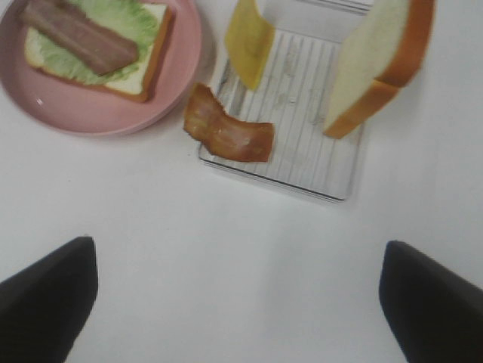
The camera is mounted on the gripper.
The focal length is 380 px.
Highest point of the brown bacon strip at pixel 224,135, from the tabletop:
81 mm.
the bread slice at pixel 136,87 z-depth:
361 mm.
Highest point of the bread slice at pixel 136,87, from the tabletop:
27 mm.
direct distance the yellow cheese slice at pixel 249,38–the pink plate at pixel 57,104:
200 mm.
